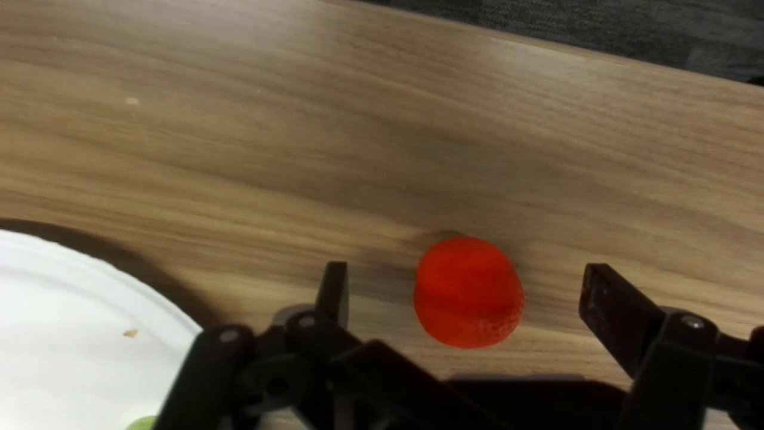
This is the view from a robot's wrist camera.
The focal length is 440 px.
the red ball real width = 4 cm
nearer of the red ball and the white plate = the red ball
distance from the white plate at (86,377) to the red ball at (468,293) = 19 cm
